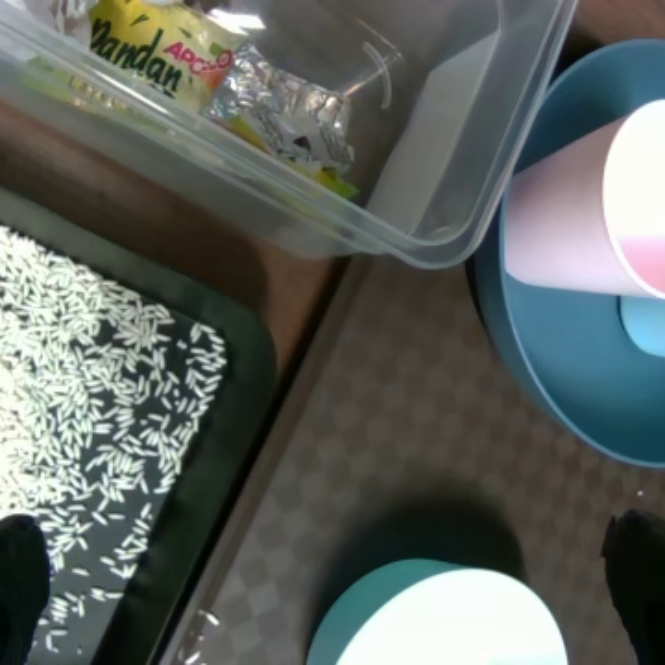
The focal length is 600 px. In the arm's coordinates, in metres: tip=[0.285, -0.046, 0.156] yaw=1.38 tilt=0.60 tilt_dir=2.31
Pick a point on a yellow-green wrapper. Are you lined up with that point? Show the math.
Yellow-green wrapper: pixel (161, 67)
Spot straight below the gripper: (167, 419)
Error right in the image: about -0.007 m
Error up in the image: about 0.139 m
Image right, in the arm's axes = (cos(yaw), sin(yaw)) = (cos(1.38), sin(1.38)) = (0.190, 0.982)
Image up, in the arm's axes = (-sin(yaw), cos(yaw)) = (-0.982, 0.190)
Move = error right * image right + error up * image up = -0.007 * (0.190, 0.982) + 0.139 * (-0.982, 0.190) = (-0.138, 0.020) m
Goal = tip + move = (0.285, -0.046) + (-0.138, 0.020) = (0.147, -0.026) m
Length of the move = sqrt((-0.138)^2 + 0.020^2) = 0.139 m
Lined up (within 0.02 m)? 0.139 >= 0.02, so no
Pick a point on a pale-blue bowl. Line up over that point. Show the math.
Pale-blue bowl: pixel (446, 625)
Spot straight below the gripper: (167, 419)
Error right in the image: about 0.106 m
Error up in the image: about -0.083 m
Image right, in the arm's axes = (cos(yaw), sin(yaw)) = (cos(1.38), sin(1.38)) = (0.190, 0.982)
Image up, in the arm's axes = (-sin(yaw), cos(yaw)) = (-0.982, 0.190)
Move = error right * image right + error up * image up = 0.106 * (0.190, 0.982) + (-0.083) * (-0.982, 0.190) = (0.102, 0.088) m
Goal = tip + move = (0.285, -0.046) + (0.102, 0.088) = (0.387, 0.042) m
Length of the move = sqrt(0.102^2 + 0.088^2) = 0.135 m
Lined up already (within 0.02 m)? 0.135 >= 0.02, so no
